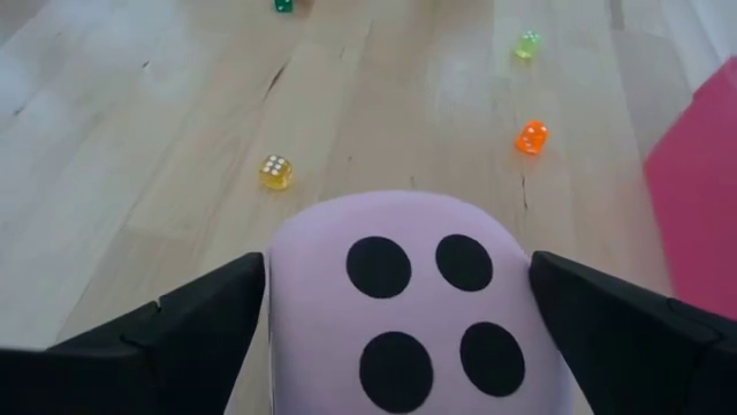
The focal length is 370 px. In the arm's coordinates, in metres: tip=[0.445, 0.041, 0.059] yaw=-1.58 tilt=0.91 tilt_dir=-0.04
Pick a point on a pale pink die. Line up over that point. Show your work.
Pale pink die: pixel (416, 301)
Going straight down, the gripper lands at: (402, 270)
Gap right in the picture ≈ 0.002 m
Gap up in the picture ≈ -0.012 m
Picture right, in the arm's axes = (cos(yaw), sin(yaw)) = (cos(-1.58), sin(-1.58)) = (-0.009, -1.000)
Picture up, in the arm's axes = (-sin(yaw), cos(yaw)) = (1.000, -0.009)
Move = gap right × picture right + gap up × picture up = 0.002 × (-0.009, -1.000) + (-0.012) × (1.000, -0.009) = (-0.012, -0.002) m
Target = tip + move = (0.445, 0.041) + (-0.012, -0.002) = (0.433, 0.039) m
Distance to move = √((-0.012)² + (-0.002)²) = 0.012 m
Lined up before the move (within 0.02 m)? 0.012 < 0.02, so yes
